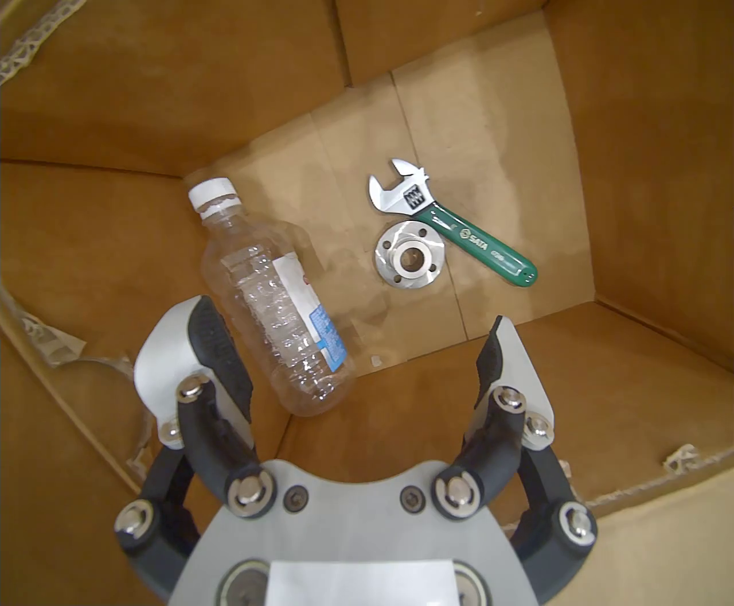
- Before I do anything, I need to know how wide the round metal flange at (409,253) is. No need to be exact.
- 55mm
